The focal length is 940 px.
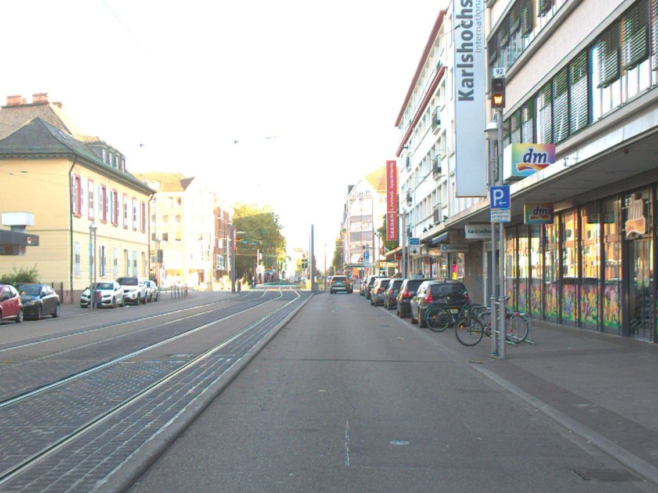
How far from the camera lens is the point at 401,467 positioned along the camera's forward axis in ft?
25.5

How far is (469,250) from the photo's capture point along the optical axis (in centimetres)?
4422

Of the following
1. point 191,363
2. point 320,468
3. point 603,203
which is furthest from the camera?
point 603,203

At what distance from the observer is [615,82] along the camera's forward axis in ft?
73.3

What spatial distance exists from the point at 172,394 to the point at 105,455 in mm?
4043

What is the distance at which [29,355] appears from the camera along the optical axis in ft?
61.2

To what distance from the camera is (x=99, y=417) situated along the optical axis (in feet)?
33.1

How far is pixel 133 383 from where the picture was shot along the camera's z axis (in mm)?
13449

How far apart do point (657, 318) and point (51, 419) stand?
13370 millimetres

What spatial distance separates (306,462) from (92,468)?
1802 mm

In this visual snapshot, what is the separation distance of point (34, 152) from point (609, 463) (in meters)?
55.2

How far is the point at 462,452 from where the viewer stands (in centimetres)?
851

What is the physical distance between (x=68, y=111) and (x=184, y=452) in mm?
76268

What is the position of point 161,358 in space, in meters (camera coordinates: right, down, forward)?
(-3.14, 2.00, 17.63)

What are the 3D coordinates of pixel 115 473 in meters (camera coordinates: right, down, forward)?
(-1.60, 1.62, 7.01)

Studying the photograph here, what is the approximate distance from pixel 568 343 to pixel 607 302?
2.77 metres

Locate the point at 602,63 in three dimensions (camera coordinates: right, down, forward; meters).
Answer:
(6.65, -4.24, 22.75)

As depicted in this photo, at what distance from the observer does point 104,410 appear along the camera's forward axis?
35.1 ft

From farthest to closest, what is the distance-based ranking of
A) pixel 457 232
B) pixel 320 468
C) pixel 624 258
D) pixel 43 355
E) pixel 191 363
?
pixel 457 232
pixel 624 258
pixel 43 355
pixel 191 363
pixel 320 468

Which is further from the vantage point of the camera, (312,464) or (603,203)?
(603,203)

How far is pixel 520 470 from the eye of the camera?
25.4 ft

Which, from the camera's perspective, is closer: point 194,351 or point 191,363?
point 191,363

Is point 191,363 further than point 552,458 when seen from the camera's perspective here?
Yes
